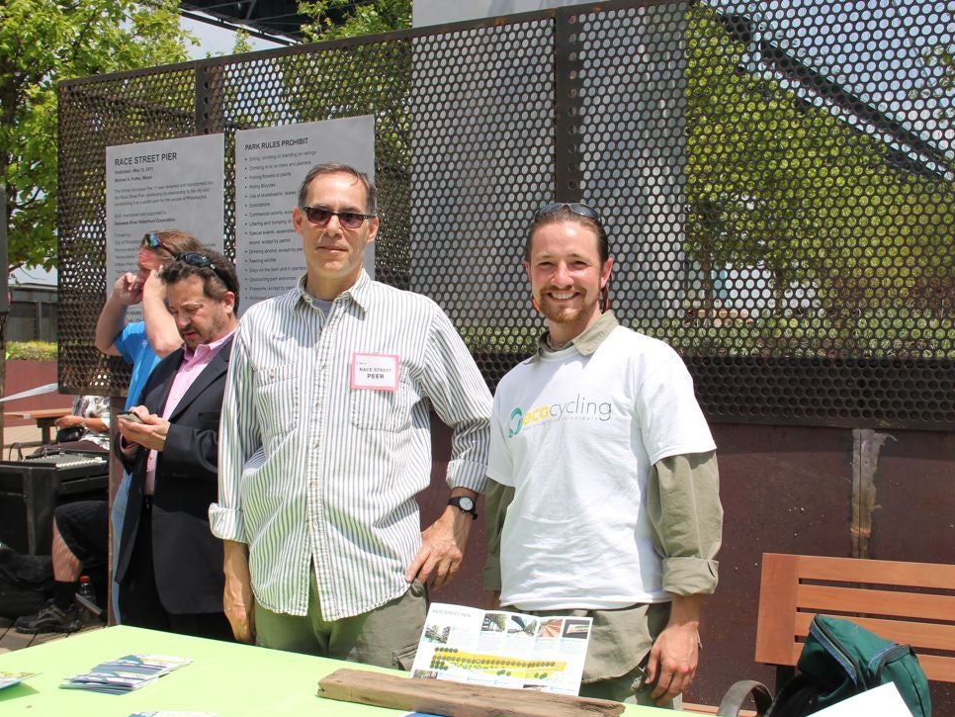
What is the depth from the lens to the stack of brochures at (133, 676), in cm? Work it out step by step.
Opposite edges: (68, 689), (178, 657)
Physical size across the view ≈ 25.8 cm
Apparent size = √((178 − 68)² + (689 − 657)²) = 115 px
Focal length ≈ 990 px
Distance from the camera = focal length × physical size ÷ apparent size = 990 × 25.8 ÷ 115 = 222.1 cm
